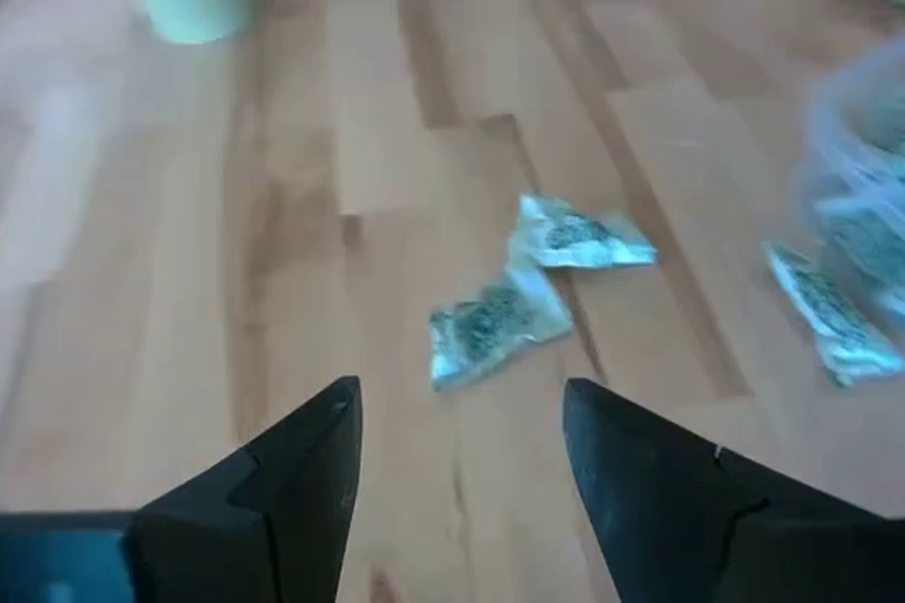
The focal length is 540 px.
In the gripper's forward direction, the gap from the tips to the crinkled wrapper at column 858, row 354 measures 2.2 inches.
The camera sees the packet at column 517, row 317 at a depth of 7.8 inches.
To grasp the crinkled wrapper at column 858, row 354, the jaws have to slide right.
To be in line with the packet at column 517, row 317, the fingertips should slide 1.0 inches right.
